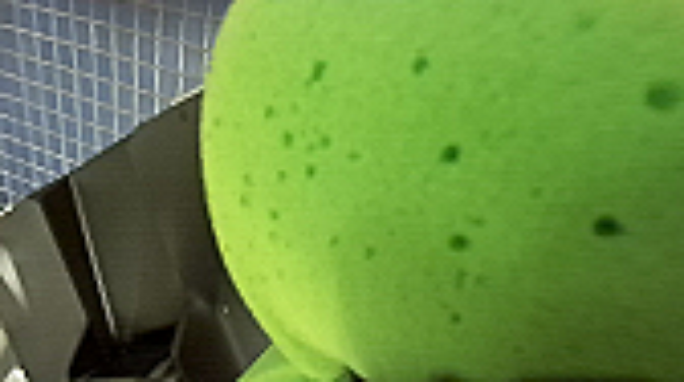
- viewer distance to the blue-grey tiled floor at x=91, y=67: 0.675 m
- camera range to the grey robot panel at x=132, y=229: 0.426 m
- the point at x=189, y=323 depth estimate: 0.350 m
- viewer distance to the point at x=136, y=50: 0.632 m
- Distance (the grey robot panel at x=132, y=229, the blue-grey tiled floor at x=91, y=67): 0.439 m
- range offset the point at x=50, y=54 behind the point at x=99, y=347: 0.240 m
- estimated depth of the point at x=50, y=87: 0.718 m
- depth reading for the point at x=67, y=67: 0.693 m
